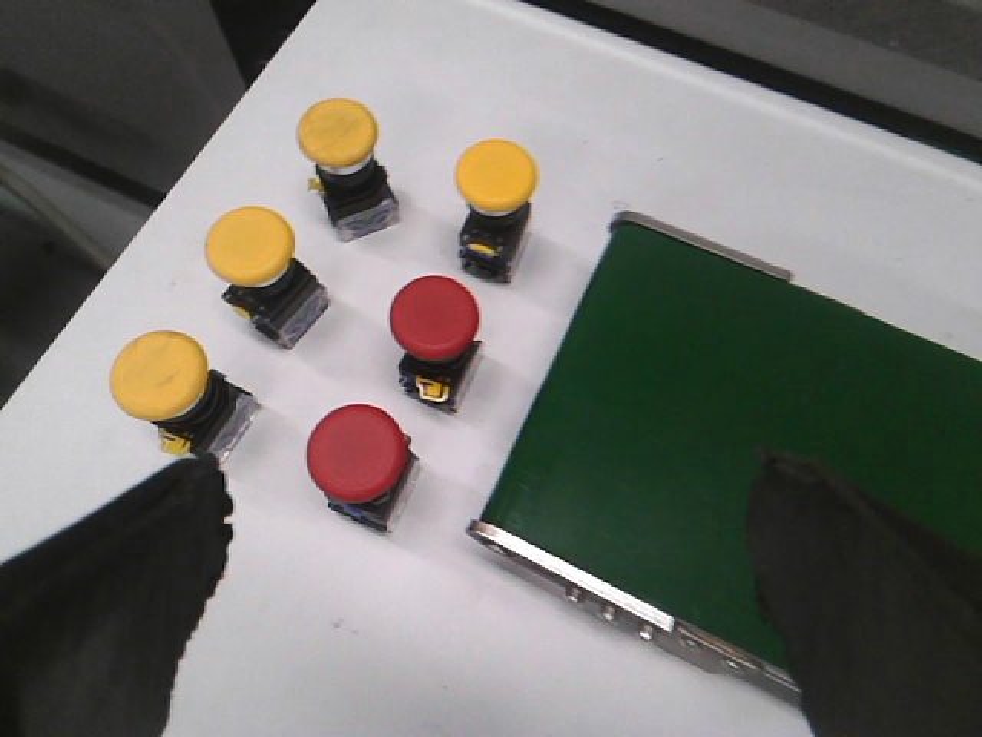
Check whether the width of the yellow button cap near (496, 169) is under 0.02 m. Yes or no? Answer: no
